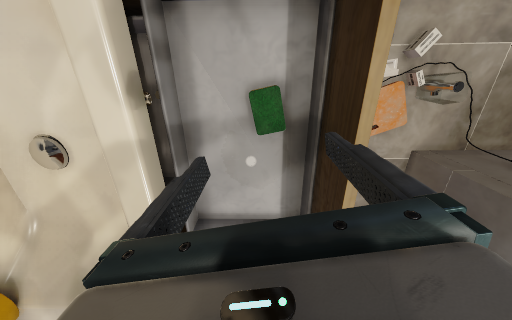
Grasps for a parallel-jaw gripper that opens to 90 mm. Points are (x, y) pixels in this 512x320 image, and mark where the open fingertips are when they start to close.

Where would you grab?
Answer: [[248, 114], [287, 105]]

